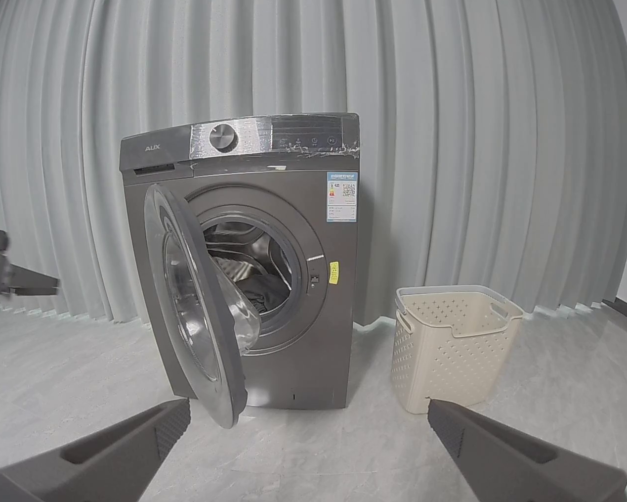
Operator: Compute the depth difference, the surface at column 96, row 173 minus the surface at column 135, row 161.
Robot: 47.8 cm
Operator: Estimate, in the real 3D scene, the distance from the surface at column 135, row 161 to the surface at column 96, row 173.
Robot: 82.1 cm
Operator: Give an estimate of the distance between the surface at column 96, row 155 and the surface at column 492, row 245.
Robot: 202.9 cm
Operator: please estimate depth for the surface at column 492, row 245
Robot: 114.3 cm
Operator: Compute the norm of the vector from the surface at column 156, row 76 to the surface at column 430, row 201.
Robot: 137.3 cm
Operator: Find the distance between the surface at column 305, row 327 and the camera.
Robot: 65.1 cm
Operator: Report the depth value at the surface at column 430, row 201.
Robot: 110.2 cm
